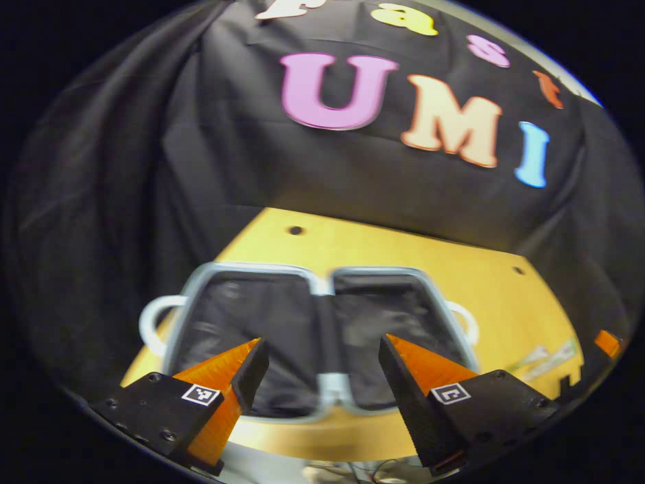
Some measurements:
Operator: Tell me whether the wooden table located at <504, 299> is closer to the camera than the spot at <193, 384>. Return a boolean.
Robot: False
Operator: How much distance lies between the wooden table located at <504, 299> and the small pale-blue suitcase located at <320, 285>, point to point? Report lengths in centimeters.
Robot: 56.2 centimeters
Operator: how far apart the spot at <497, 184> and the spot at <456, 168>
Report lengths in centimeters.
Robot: 18.6 centimeters
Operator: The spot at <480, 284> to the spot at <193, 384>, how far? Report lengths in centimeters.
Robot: 70.5 centimeters
